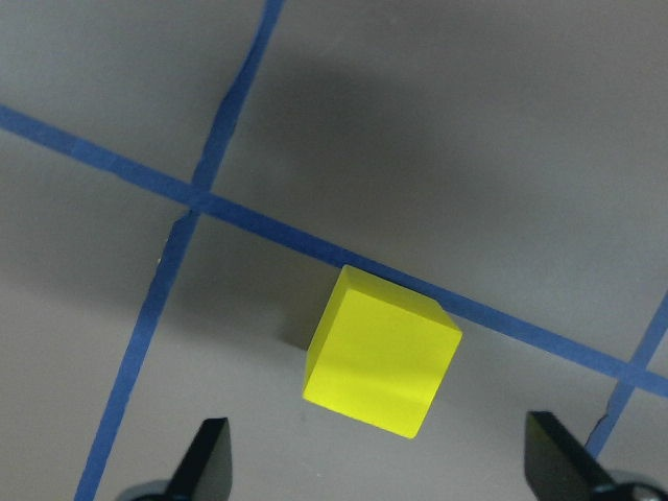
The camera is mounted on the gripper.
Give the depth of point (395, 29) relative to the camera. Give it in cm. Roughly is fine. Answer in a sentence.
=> Looking through the camera, point (395, 29) is about 22 centimetres away.
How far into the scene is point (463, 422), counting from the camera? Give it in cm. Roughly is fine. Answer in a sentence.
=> Relative to the camera, point (463, 422) sits at a depth of 25 centimetres.
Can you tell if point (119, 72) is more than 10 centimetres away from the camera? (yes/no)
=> Yes.
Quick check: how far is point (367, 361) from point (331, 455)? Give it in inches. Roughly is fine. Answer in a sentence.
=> The direct distance between point (367, 361) and point (331, 455) works out to 3 inches.
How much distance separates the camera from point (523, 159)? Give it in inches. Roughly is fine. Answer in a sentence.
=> Point (523, 159) appears at a camera distance of 9 inches.
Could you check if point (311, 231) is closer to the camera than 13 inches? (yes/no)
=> Yes.
